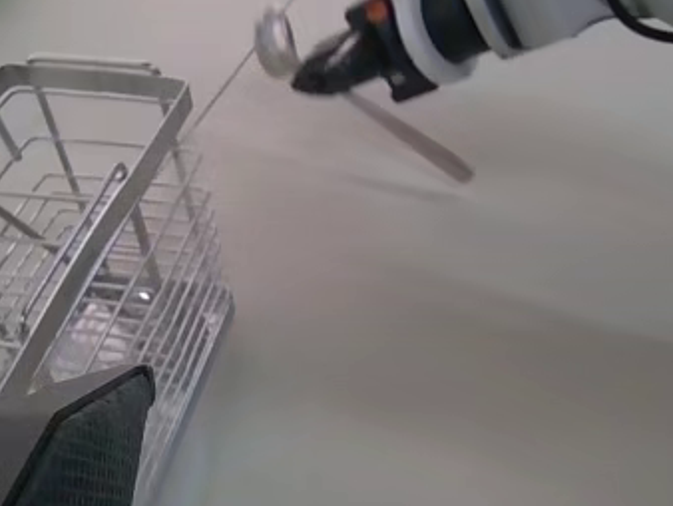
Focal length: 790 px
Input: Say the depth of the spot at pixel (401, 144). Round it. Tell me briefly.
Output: Roughly 20 in from the viewpoint.
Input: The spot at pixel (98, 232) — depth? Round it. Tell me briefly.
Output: About 10 in.
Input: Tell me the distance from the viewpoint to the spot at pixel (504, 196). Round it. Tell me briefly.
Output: The camera is 18 in from the spot at pixel (504, 196).
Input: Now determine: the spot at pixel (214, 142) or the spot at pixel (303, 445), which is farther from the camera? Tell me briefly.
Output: The spot at pixel (214, 142) is further.
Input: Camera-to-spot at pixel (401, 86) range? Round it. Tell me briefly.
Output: I'd say 17 in.
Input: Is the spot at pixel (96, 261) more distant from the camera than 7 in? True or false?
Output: True
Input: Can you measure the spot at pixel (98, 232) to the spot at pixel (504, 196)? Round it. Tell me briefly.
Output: Straight line: 10 in.
